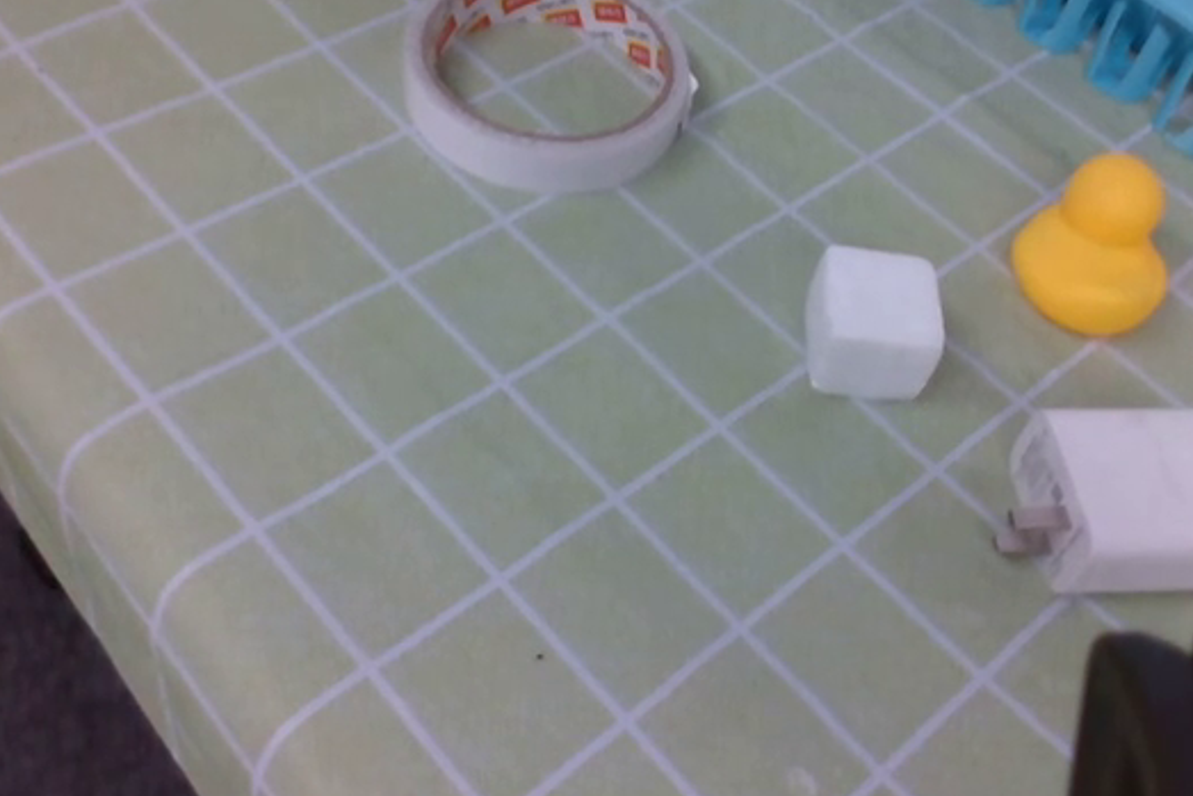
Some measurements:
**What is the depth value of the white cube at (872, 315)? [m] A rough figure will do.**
About 0.40 metres

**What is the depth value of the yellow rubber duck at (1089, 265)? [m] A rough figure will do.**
About 0.43 metres

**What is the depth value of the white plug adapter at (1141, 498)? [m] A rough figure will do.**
About 0.37 metres

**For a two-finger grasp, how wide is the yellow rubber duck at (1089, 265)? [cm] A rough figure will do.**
About 5 centimetres

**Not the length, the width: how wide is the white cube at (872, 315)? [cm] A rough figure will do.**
About 4 centimetres

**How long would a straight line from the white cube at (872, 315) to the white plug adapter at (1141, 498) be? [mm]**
About 87 millimetres

